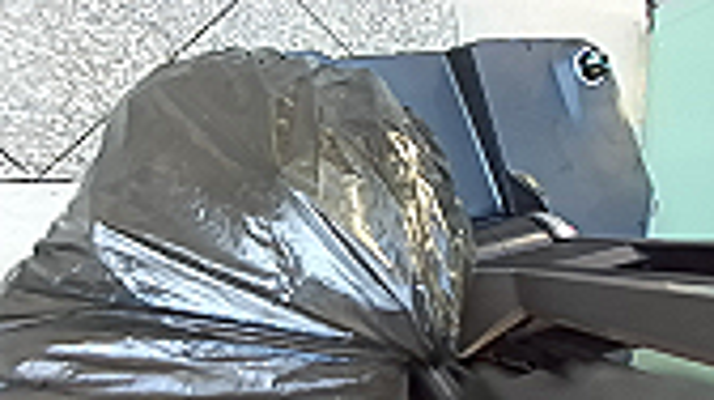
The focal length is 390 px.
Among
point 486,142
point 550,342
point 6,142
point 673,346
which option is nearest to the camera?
point 673,346

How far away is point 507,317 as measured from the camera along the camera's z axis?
264mm

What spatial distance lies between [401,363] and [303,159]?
3.29 inches

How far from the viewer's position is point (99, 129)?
0.67 metres

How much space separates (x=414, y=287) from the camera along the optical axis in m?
0.14

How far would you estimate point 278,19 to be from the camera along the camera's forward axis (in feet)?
2.46

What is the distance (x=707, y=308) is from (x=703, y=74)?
1.07 m

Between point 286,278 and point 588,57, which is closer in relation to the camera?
point 286,278

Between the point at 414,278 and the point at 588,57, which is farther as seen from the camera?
the point at 588,57

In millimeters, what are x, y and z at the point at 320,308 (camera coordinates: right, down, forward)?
(-12, 37, 131)

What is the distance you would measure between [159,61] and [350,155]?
2.220 feet

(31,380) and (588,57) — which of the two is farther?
(588,57)

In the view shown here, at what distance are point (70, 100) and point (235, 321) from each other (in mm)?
718

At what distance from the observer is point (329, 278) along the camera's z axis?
0.436 ft

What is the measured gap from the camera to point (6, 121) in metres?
0.63

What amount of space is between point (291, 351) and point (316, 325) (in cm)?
1.2

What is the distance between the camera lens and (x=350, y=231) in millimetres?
138

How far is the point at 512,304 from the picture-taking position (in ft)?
0.86

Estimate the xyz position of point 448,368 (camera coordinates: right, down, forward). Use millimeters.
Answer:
(33, 61, 139)

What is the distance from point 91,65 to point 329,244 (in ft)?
2.41

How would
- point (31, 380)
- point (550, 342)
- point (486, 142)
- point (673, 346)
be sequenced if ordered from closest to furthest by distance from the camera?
point (31, 380)
point (673, 346)
point (550, 342)
point (486, 142)

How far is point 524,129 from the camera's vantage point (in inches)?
20.59

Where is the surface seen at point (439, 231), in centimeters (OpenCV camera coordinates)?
(3.4, 1.3, 15.9)
